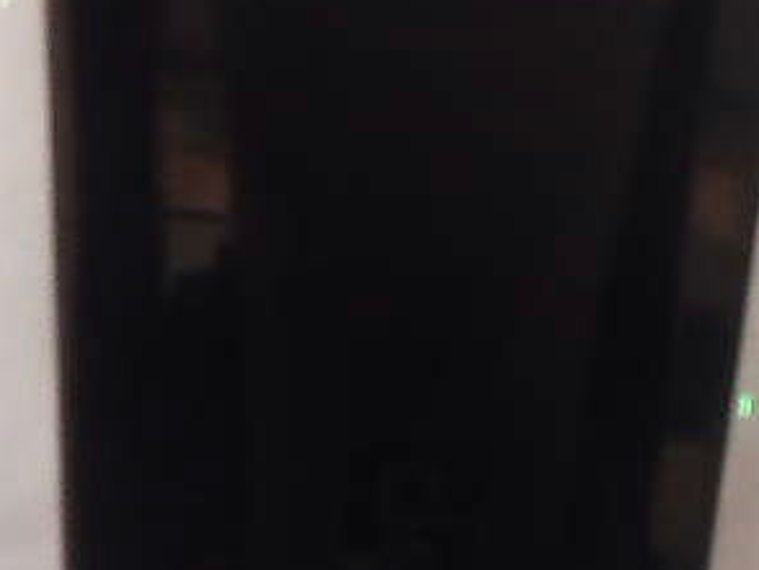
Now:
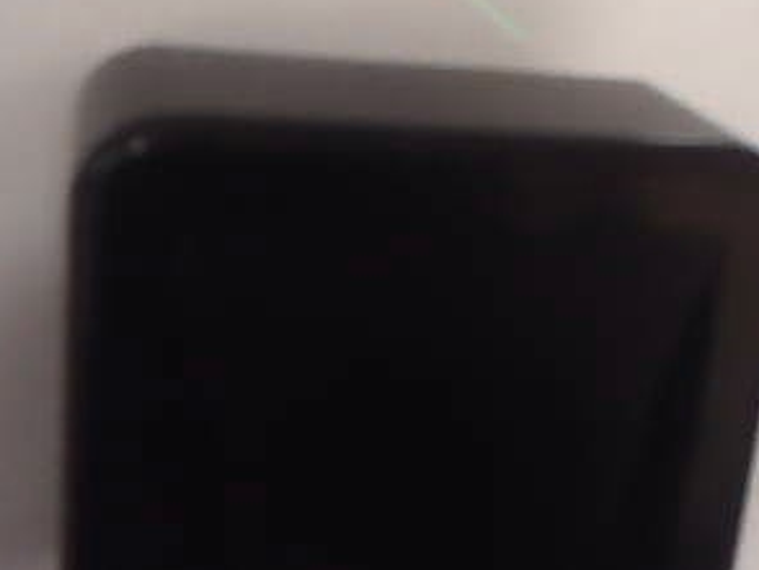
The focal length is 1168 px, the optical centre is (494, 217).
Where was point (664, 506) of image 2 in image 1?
moved
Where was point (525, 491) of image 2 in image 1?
moved
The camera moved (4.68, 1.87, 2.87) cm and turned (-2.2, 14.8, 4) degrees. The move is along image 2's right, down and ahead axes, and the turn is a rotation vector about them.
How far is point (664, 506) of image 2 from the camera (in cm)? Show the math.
In image 1: it moved, so can't triangulate
Depth ≈ 8.9 cm
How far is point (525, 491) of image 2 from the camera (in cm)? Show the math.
In image 1: it moved, so can't triangulate
Depth ≈ 8.7 cm
